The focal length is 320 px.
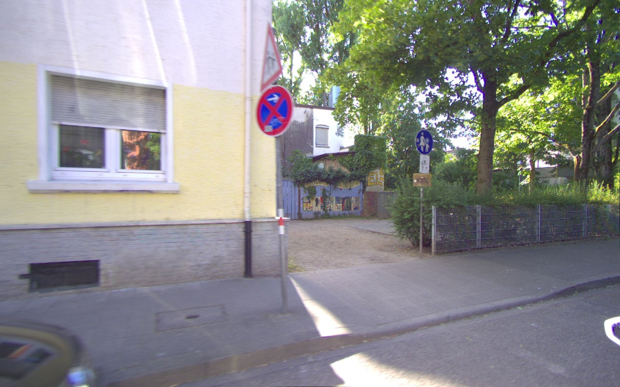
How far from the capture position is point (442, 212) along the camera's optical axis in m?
8.63

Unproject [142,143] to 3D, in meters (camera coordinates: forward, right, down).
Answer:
(5.54, -2.96, -0.89)

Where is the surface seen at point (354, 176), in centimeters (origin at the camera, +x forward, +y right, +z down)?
(1887, 250, -112)

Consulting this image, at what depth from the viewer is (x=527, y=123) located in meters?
15.8

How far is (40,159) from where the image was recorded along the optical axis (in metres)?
4.34

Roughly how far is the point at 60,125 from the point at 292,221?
1011cm

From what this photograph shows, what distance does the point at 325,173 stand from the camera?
700 inches

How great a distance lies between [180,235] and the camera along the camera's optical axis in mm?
4949

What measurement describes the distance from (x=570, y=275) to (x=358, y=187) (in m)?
13.6

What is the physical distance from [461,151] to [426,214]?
22.6 meters

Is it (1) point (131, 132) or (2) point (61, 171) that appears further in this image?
(1) point (131, 132)

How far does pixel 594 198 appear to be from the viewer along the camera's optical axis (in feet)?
36.9

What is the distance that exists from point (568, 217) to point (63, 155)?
42.9ft

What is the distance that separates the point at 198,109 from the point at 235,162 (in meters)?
1.01

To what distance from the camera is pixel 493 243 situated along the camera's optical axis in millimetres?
8397

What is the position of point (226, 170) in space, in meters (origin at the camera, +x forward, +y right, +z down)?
(5.45, -1.47, -0.42)

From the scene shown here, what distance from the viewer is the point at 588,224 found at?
34.5 feet

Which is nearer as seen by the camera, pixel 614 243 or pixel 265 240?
pixel 265 240

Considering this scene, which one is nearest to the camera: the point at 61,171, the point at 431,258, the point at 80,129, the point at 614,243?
the point at 61,171

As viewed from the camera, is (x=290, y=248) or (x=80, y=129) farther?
(x=290, y=248)

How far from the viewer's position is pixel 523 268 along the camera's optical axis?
6275 millimetres

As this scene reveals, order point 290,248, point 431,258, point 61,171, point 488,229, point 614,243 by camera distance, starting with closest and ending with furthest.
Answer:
point 61,171
point 431,258
point 290,248
point 488,229
point 614,243

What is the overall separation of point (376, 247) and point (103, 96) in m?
6.63
